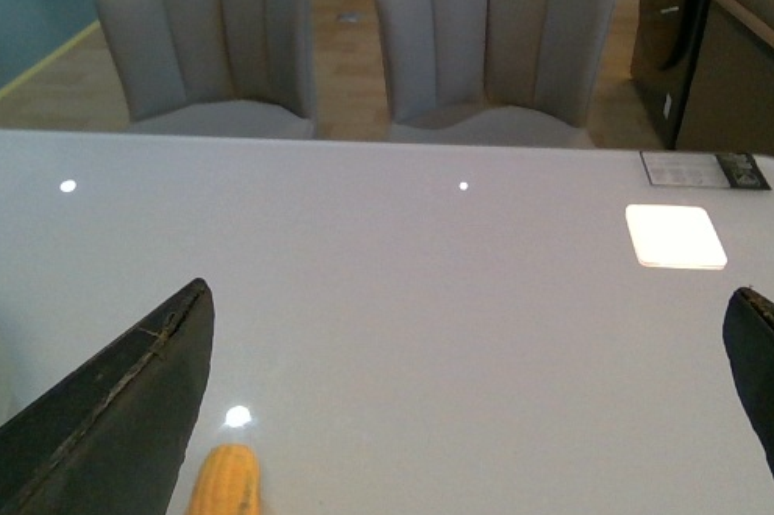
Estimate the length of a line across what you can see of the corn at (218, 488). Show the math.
Actual span ≈ 4.0 cm
Opposite edges: (194, 488), (259, 488)
Span in pixels = 259 - 194 = 65 px
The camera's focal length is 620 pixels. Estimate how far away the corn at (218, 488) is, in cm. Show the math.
Depth = focal length · actual span / span in pixels = 620 · 4.0 / 65 = 38.2 cm
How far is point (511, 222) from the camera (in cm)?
68.6
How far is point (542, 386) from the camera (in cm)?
50.2
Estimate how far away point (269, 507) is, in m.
0.409
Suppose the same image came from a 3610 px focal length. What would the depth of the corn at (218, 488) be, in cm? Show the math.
Depth = focal length · actual span / span in pixels = 3610 · 4.0 / 65 = 222.2 cm
